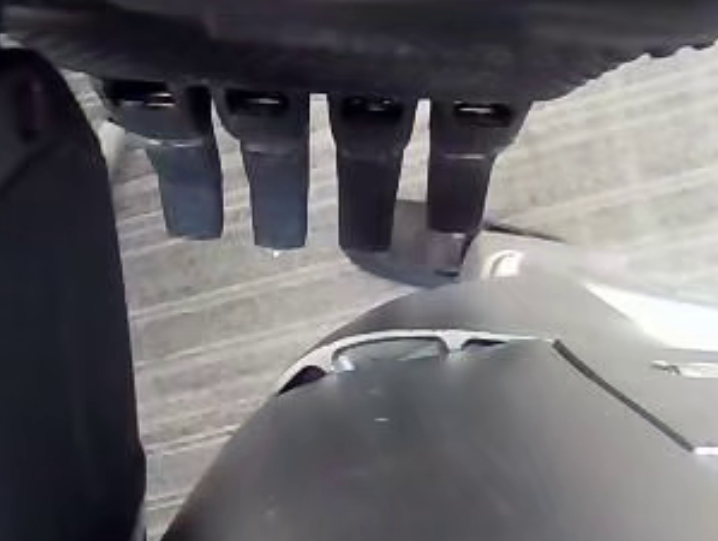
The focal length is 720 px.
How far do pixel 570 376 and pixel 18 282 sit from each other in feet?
0.264

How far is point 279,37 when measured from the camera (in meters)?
0.072

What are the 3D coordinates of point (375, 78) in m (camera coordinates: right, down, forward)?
(0.002, -0.025, 0.094)

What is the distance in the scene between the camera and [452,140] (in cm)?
14.4

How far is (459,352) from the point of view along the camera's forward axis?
134mm

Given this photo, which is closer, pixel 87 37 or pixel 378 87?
pixel 87 37

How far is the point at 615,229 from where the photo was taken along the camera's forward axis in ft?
2.055

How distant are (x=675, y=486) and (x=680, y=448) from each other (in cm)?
1.8

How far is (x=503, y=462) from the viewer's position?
7.9 cm

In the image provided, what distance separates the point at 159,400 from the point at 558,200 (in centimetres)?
43.8

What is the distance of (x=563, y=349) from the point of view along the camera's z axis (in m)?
0.144

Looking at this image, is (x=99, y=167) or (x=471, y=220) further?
(x=471, y=220)

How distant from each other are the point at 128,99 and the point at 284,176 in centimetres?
4.0

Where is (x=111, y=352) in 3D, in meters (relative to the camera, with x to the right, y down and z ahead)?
(-0.024, 0.008, 0.071)

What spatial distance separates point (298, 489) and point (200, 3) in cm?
5.1

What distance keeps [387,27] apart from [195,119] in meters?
0.069

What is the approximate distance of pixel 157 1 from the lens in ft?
0.203

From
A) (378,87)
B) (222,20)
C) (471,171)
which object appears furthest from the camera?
(471,171)

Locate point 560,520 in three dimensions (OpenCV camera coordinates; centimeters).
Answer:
(1.8, 2.3, 6.9)

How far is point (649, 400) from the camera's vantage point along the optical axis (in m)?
0.120

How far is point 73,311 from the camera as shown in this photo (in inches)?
2.52

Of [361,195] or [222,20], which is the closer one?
[222,20]

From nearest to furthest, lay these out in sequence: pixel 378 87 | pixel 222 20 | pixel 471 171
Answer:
pixel 222 20 < pixel 378 87 < pixel 471 171
